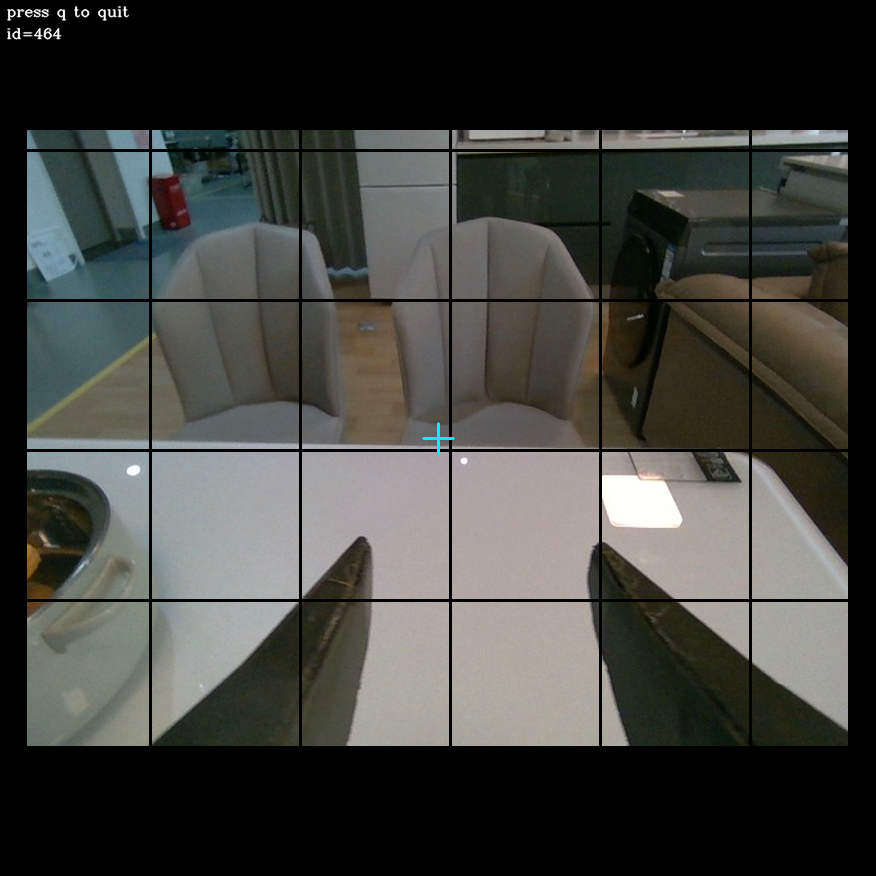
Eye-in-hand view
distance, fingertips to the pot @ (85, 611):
385 millimeters
